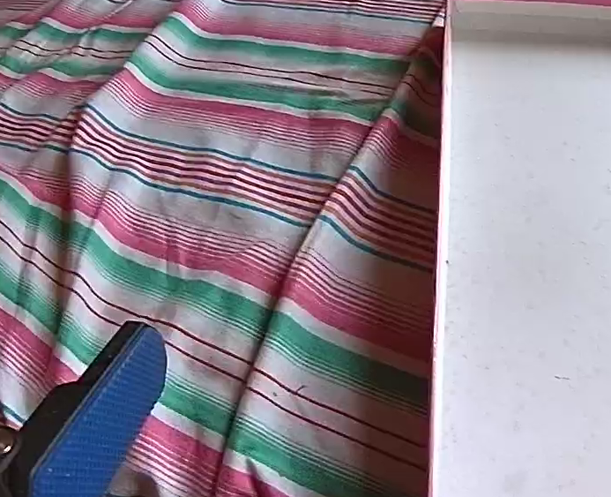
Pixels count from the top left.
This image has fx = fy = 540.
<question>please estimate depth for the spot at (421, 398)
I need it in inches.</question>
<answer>8</answer>
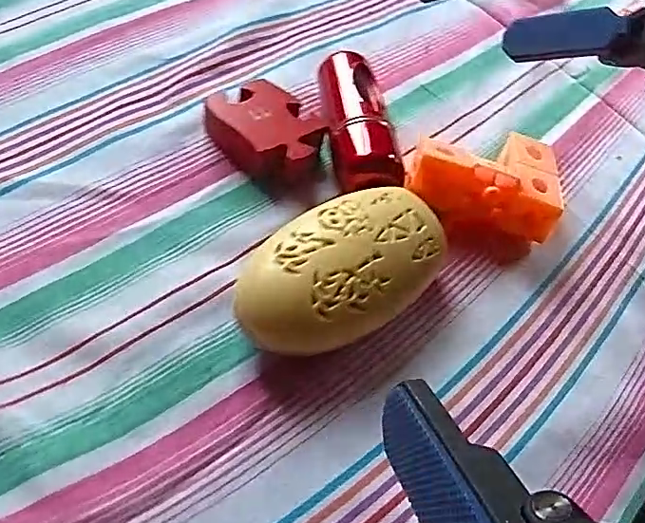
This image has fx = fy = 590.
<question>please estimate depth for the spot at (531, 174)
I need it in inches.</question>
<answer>9</answer>
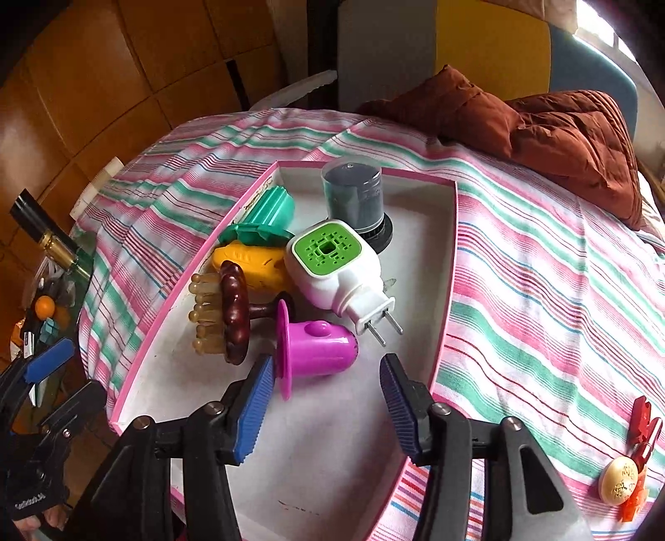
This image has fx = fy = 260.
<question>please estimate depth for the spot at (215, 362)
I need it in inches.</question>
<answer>7</answer>
